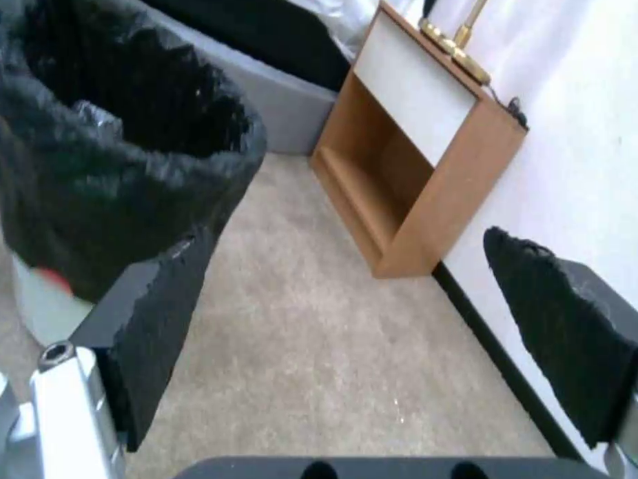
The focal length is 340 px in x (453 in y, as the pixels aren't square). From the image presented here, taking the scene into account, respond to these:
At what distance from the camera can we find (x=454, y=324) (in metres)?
1.023

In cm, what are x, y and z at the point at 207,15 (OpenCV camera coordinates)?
(-26.1, -39.5, 79.1)

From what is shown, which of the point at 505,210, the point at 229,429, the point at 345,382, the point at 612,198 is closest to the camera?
the point at 229,429

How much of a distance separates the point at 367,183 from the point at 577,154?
1.940 ft

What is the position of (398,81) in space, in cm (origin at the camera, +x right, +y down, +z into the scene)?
(21.3, -31.7, 89.9)

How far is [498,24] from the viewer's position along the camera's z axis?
3.520ft

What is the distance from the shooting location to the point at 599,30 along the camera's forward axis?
88.5cm

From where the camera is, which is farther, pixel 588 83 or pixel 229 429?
pixel 588 83

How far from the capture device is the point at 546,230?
934 mm

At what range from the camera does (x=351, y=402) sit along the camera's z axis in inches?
24.66

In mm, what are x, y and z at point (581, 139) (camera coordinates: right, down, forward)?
(706, -202, 893)

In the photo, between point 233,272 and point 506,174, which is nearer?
point 233,272

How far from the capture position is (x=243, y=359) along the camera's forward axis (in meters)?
0.561

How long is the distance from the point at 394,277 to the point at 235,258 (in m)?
0.503

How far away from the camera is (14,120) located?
24.9 cm

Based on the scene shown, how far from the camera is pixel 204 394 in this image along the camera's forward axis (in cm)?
49.0

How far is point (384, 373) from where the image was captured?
723 mm

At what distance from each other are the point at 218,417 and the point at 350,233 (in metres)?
0.623

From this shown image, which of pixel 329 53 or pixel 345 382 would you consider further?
pixel 329 53

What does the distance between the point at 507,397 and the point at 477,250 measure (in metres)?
0.332

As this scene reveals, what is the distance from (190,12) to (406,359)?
784 mm

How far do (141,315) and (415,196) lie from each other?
3.886ft

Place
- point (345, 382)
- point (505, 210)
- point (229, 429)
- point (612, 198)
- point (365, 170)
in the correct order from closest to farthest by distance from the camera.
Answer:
point (229, 429), point (345, 382), point (612, 198), point (505, 210), point (365, 170)
